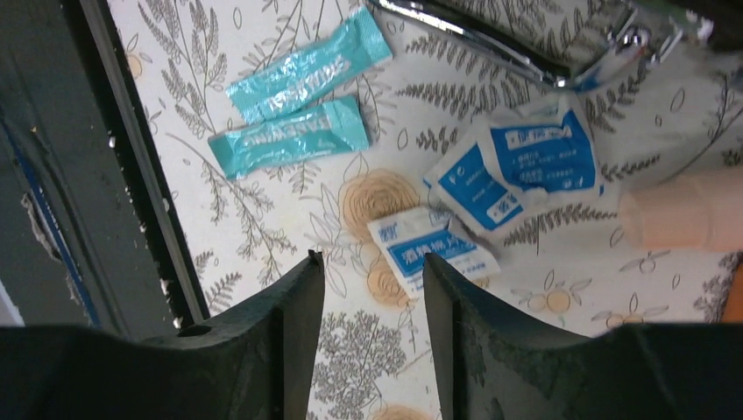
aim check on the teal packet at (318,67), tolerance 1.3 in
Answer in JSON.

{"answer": false}

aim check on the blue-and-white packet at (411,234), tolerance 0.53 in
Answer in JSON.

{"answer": false}

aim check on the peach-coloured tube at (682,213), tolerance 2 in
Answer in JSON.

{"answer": false}

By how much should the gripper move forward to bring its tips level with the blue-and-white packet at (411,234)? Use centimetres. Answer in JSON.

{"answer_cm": 3.0}

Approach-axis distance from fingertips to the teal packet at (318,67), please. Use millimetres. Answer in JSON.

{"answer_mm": 69}

